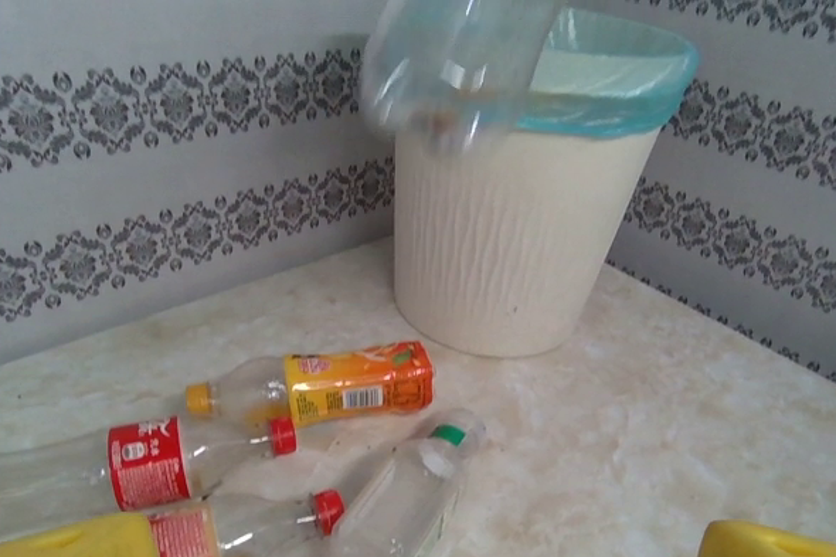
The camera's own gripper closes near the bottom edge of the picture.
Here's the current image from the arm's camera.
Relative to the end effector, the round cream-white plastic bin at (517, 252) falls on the right.
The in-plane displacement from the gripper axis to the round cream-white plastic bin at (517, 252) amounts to 83 mm right and 79 mm down.
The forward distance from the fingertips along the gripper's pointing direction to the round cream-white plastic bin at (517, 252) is 424 mm.
